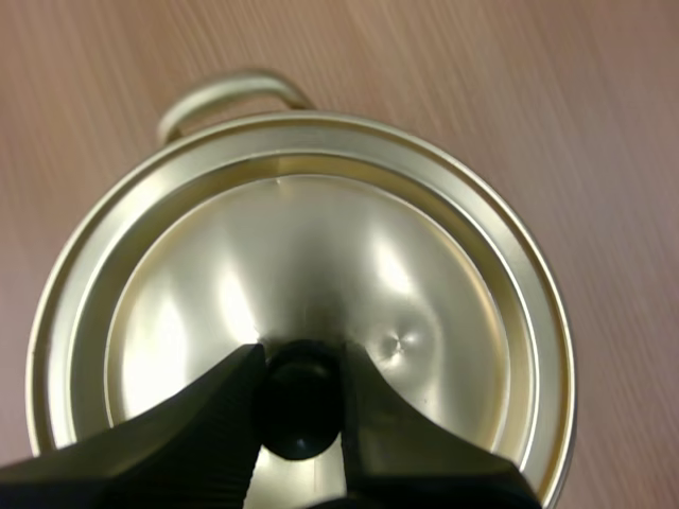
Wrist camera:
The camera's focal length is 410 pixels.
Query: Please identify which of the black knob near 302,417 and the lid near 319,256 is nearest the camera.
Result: the black knob
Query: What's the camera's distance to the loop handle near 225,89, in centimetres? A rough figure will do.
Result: 22 centimeters
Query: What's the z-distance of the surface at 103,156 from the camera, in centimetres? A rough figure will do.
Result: 22 centimeters
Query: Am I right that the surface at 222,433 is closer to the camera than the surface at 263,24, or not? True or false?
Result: true
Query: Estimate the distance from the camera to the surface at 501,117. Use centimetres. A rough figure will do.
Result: 21 centimeters
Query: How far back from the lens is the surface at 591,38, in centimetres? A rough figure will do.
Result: 21 centimeters
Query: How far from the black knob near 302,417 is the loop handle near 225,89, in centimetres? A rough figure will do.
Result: 18 centimeters
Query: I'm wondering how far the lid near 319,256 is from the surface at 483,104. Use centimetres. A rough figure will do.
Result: 13 centimeters
